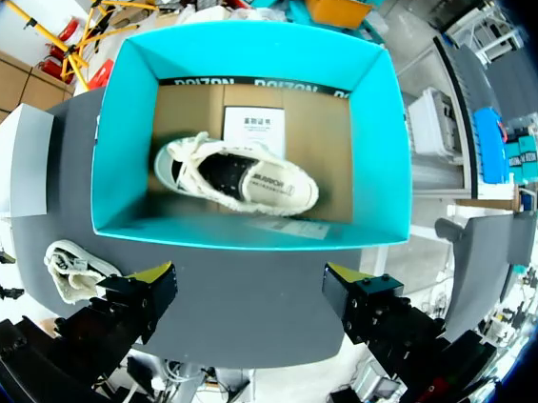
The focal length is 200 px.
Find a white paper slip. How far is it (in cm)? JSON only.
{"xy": [247, 125], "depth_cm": 34.4}
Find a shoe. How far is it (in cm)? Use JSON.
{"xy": [247, 179], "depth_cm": 25.7}
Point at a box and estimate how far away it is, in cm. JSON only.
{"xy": [160, 58], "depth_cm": 25.2}
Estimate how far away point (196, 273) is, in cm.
34.9
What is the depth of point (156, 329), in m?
0.350
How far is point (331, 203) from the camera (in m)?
0.343
